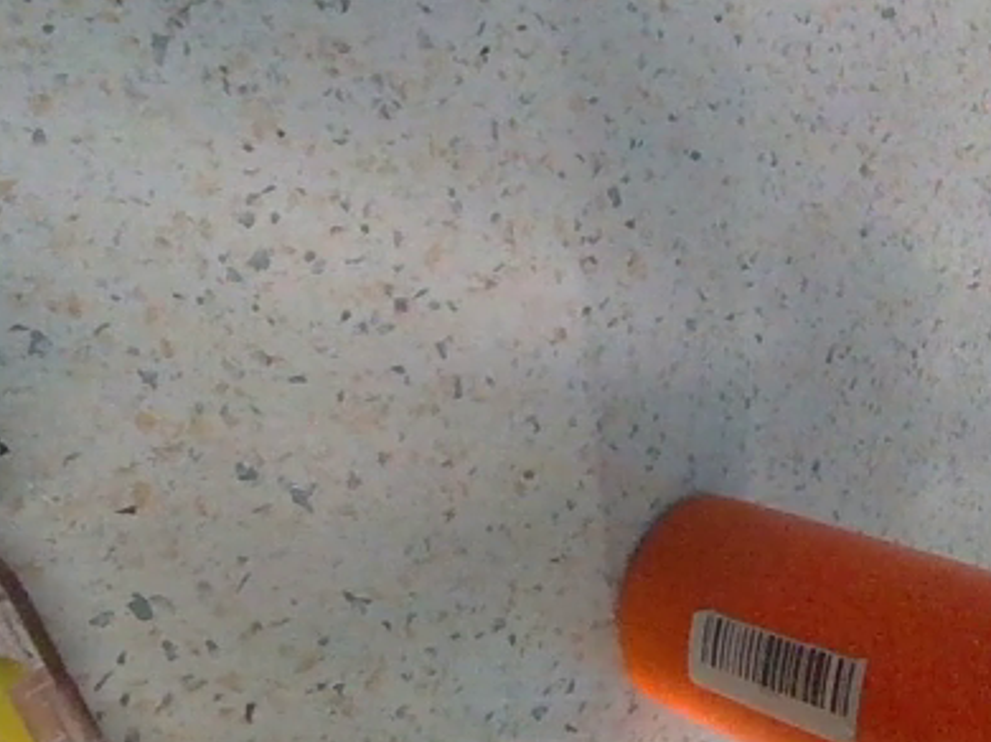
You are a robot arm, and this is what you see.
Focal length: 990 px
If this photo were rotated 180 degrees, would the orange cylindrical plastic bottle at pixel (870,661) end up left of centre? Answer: Yes
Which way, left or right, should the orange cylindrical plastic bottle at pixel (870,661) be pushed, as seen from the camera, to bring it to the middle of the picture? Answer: Left
